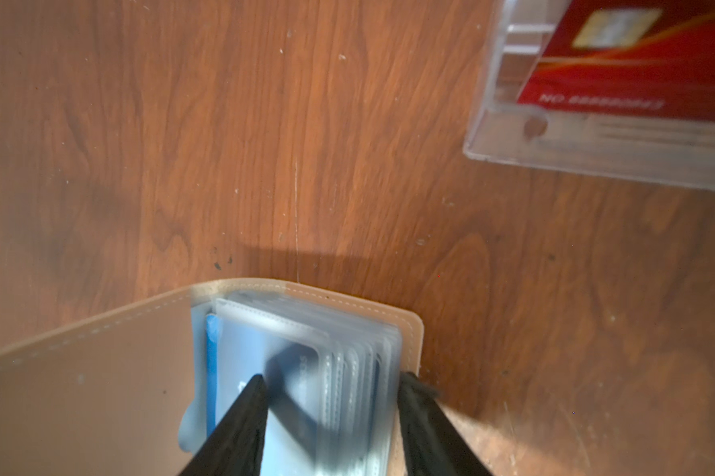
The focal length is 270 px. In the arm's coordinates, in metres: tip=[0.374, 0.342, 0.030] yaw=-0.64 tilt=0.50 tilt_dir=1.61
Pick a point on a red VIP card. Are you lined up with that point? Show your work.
Red VIP card: pixel (635, 57)
Where the gripper would land: (338, 391)
Error right in the image ≈ 0.070 m
Error up in the image ≈ 0.091 m
Image right, in the arm's axes = (cos(yaw), sin(yaw)) = (cos(-0.64), sin(-0.64)) = (0.802, -0.597)
Image up, in the arm's axes = (-sin(yaw), cos(yaw)) = (0.597, 0.802)
Move = error right × image right + error up × image up = 0.070 × (0.802, -0.597) + 0.091 × (0.597, 0.802) = (0.110, 0.031) m
Goal = tip + move = (0.374, 0.342) + (0.110, 0.031) = (0.484, 0.373) m
Distance to move = √(0.110² + 0.031²) = 0.114 m
Lined up (within 0.02 m)? 0.114 ≥ 0.02, so no
